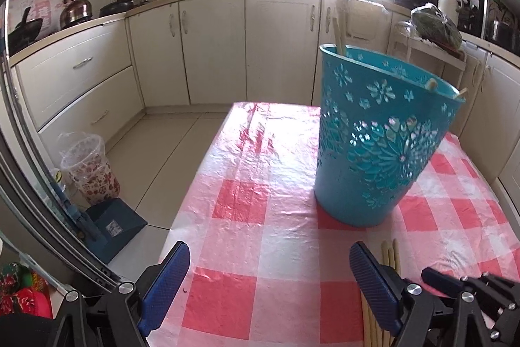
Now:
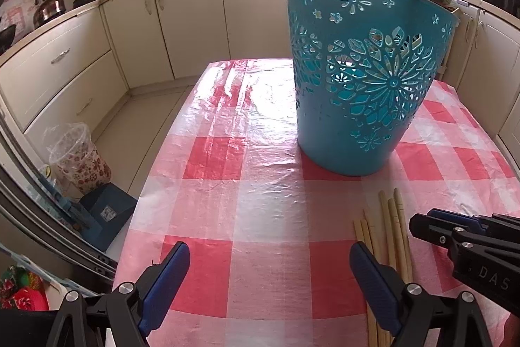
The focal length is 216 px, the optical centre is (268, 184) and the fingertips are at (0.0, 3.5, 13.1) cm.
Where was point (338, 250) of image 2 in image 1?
[343, 289]
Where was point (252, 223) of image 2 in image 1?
[273, 263]
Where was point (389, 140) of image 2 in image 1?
[394, 199]
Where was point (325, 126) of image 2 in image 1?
[342, 186]
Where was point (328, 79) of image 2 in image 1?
[350, 151]
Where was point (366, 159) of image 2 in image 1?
[372, 214]
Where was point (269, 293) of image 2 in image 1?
[285, 321]
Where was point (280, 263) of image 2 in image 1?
[295, 297]
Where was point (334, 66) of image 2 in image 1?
[357, 142]
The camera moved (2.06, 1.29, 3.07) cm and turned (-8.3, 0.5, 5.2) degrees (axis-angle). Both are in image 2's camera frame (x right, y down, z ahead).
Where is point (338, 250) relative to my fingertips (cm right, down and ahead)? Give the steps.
Match in image 1: (343, 289)
Lens distortion: too large to triangulate
Depth ≈ 14.7 cm
Right of the camera ≈ 5.1 cm
Down from the camera ≈ 4.8 cm
From the fingertips = (right, down, depth) - fingertips = (5.1, 4.8, 14.7) - (0.0, 3.5, 13.1) = (5.1, 1.3, 1.6) cm
Would the fingertips close on that exact spot? no
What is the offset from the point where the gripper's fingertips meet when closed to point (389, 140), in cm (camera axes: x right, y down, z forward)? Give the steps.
Match in image 1: (394, 199)
Lens distortion: too large to triangulate
Depth ≈ 15.0 cm
Right of the camera ≈ 9.7 cm
Down from the camera ≈ -3.6 cm
From the fingertips = (right, down, depth) - fingertips = (9.7, -3.6, 15.0) - (0.0, 3.5, 13.1) = (9.7, -7.1, 1.9) cm
Would the fingertips close on that exact spot? no
